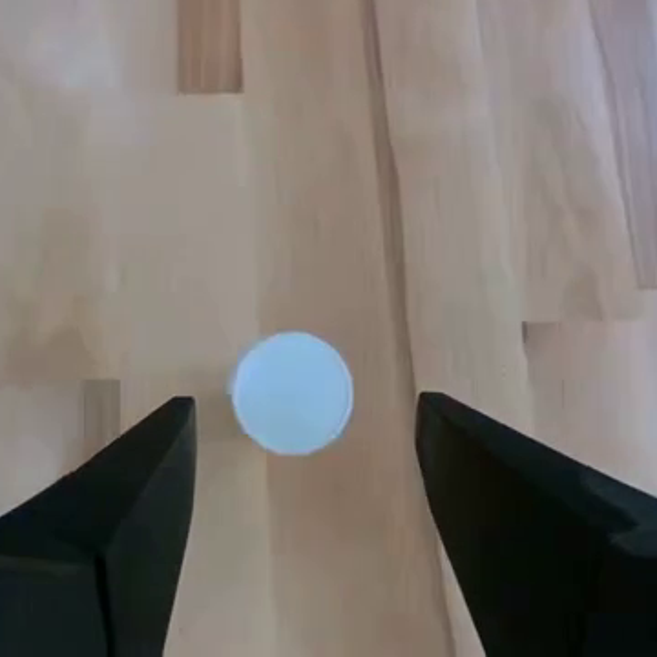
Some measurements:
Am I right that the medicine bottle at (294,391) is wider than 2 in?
no

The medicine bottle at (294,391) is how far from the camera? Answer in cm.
13 cm

